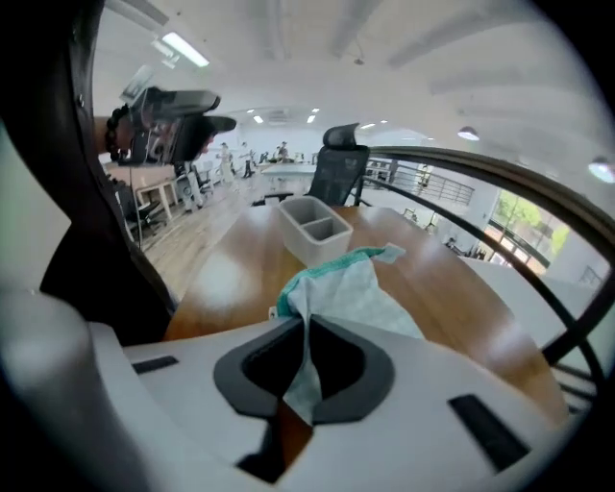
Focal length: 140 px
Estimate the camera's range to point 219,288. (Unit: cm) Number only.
20.7
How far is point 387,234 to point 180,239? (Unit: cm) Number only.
262.5
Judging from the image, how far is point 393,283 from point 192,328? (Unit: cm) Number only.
31.6
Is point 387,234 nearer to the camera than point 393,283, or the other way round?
point 393,283
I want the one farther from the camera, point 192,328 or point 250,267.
point 250,267
